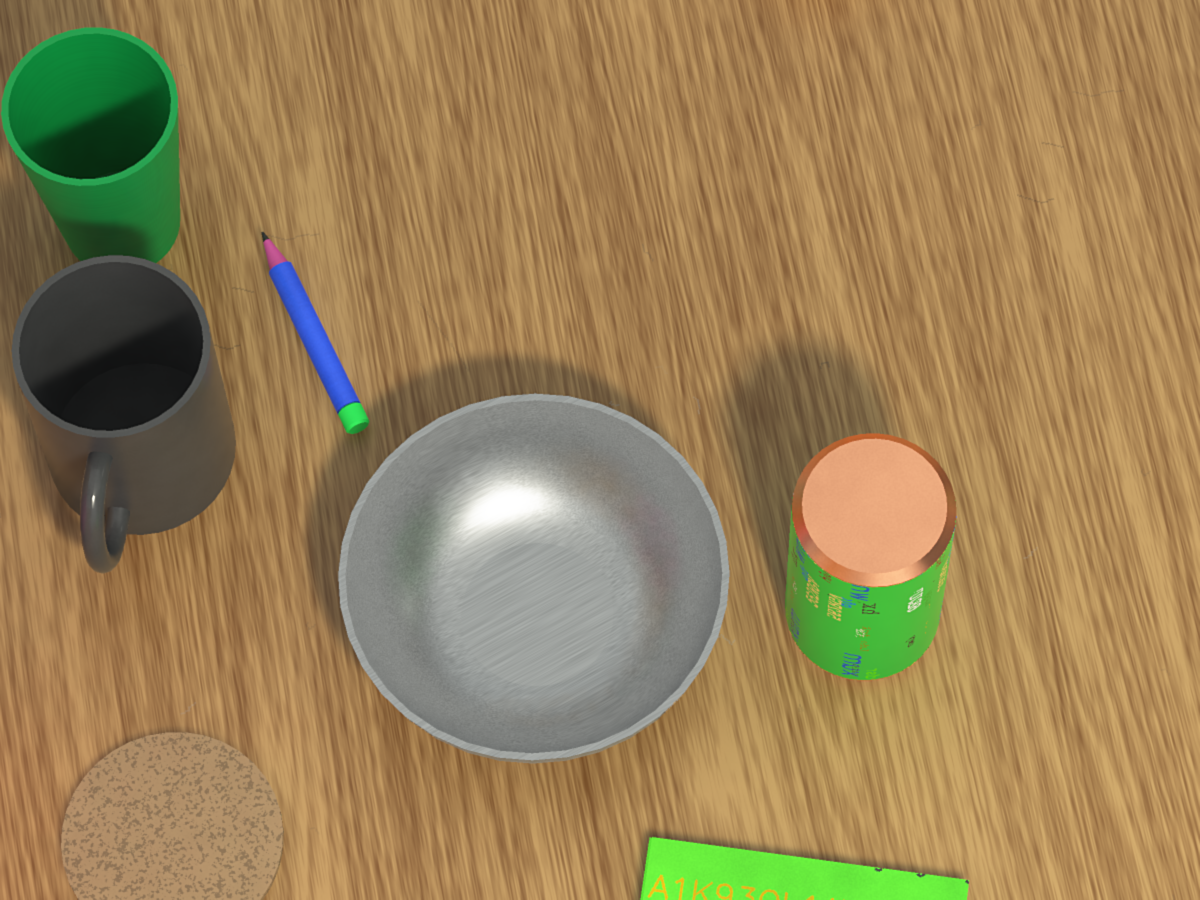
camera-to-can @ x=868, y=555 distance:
1.71 m
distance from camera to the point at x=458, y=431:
1.82 m
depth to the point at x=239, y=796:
1.80 m
